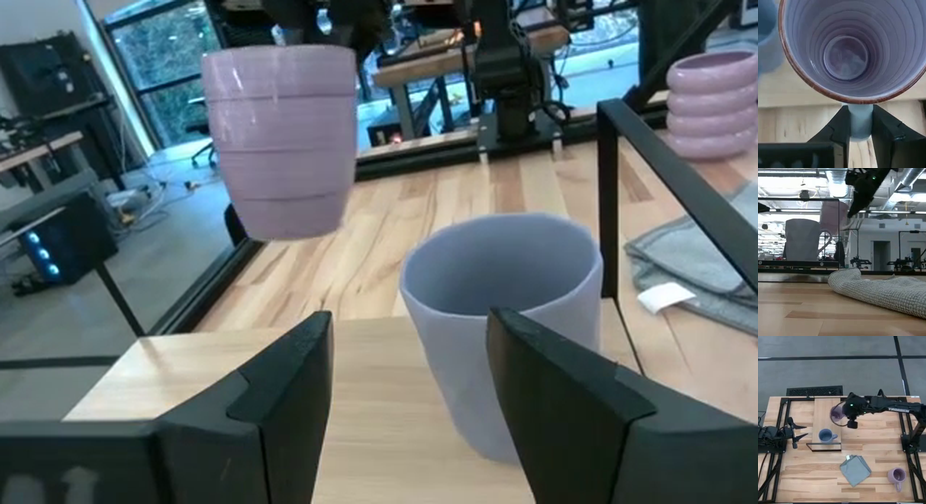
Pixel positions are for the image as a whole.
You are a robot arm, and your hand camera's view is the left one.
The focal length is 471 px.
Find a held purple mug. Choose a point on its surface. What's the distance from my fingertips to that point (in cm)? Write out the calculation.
Where the fingertips would meet: pixel (407, 330), depth ~ 11.0 cm
Held purple mug: pixel (281, 135), depth ~ 23.9 cm
Ahead = object depth - fingertip depth = 23.9 - 11.0 = 12.9 cm
Right of the fingertips ~ -5.2 cm
Down from the fingertips ~ -7.6 cm
Total distance = sqrt(ahead**2 + right**2 + down**2) = sqrt(12.9**2 + (-5.2)**2 + (-7.6)**2) = 15.8 cm
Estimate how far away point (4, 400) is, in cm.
209.4
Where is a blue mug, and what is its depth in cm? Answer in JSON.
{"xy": [459, 363], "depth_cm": 20.1}
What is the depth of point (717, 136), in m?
0.538
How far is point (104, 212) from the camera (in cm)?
357.0
